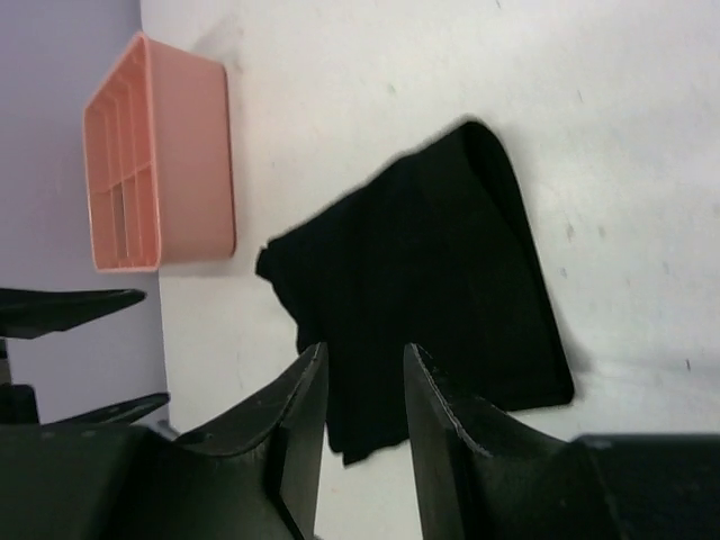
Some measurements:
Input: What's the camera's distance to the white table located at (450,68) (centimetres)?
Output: 26 centimetres
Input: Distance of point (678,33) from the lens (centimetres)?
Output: 18 centimetres
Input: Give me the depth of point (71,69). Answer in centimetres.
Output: 63 centimetres
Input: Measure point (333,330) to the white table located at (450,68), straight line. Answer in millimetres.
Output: 205 millimetres
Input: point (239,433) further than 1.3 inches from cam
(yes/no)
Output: yes
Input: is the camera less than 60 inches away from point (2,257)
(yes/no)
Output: yes
